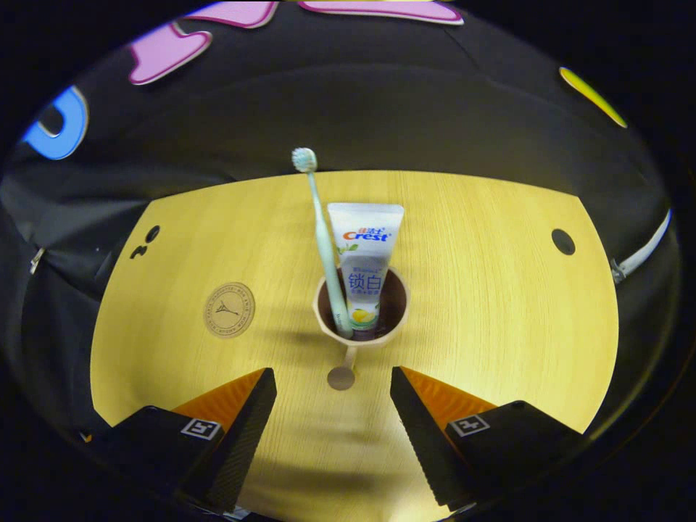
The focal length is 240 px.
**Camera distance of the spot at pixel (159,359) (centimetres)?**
26.5 centimetres

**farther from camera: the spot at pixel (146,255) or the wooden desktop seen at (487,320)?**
The spot at pixel (146,255)

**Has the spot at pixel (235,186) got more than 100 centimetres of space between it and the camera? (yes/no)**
No

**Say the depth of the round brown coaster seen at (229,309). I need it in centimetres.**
29.8 centimetres

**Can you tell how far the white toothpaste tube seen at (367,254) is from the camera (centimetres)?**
16.5 centimetres

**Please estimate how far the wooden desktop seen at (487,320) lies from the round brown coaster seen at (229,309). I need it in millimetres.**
348 millimetres

